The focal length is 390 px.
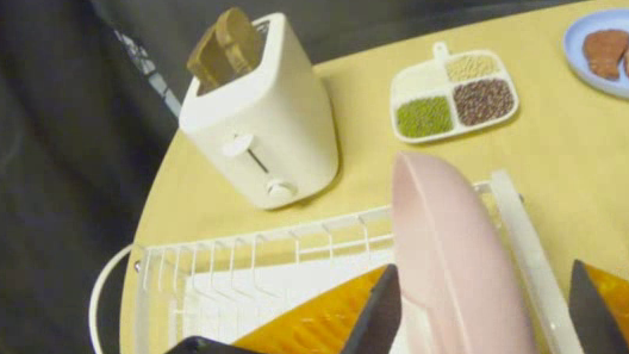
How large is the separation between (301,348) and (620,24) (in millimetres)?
638

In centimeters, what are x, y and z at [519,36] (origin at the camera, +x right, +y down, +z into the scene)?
(31.7, -26.1, 52.2)

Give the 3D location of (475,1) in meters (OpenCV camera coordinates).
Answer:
(0.290, -0.393, 0.640)

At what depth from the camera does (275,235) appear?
0.353 metres

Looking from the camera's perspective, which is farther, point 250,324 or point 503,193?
point 250,324

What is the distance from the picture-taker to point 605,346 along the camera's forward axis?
0.075 meters

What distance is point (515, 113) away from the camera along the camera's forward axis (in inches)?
16.54

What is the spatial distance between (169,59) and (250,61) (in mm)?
512

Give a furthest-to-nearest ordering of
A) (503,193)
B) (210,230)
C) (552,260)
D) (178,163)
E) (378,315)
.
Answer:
(178,163)
(210,230)
(552,260)
(503,193)
(378,315)

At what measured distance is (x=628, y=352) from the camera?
6.3 cm

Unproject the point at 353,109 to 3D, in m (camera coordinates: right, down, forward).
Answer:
(0.054, -0.111, 0.558)

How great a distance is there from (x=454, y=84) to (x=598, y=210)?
0.892 feet

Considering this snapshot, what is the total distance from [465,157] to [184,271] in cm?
39.2

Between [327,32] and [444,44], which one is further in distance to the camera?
[327,32]

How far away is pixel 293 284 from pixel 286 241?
0.062 meters

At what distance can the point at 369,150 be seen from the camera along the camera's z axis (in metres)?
0.485

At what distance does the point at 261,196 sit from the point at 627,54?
51.9 centimetres

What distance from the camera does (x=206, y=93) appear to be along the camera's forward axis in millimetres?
406

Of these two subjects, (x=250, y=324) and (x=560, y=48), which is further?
(x=560, y=48)

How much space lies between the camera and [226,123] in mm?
361

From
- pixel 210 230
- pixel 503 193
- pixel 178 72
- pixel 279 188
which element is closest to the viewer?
pixel 503 193

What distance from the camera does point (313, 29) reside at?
744 millimetres

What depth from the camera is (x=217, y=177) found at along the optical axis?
1.961 feet
